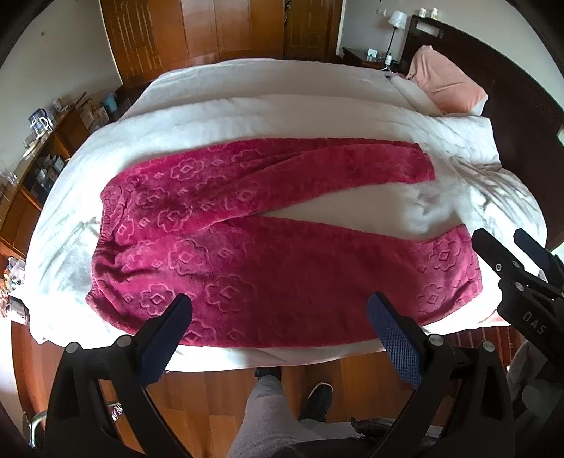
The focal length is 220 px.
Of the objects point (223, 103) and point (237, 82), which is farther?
point (237, 82)

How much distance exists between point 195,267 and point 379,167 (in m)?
0.478

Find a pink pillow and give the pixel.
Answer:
(446, 86)

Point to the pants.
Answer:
(246,267)

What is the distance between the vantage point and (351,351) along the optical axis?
344 mm

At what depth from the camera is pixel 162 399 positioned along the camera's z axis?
69.2cm

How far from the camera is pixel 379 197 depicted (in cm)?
46.6

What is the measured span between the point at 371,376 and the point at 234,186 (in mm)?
959

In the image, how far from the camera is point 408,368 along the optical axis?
0.064 metres

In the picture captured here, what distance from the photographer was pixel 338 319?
13.87 inches

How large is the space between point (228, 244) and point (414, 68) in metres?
1.639

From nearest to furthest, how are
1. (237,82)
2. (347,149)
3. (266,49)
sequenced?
(347,149)
(237,82)
(266,49)

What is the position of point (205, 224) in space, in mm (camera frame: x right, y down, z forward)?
(-144, -16, 399)

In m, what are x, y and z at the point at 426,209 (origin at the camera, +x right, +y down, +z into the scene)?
(0.362, -0.060, 0.453)

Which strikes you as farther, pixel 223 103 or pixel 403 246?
pixel 223 103

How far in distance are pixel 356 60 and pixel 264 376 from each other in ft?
7.472

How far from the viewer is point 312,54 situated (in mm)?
2336

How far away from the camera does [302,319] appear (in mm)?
352

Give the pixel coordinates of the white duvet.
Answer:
(282, 116)

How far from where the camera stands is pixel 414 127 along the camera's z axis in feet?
1.944
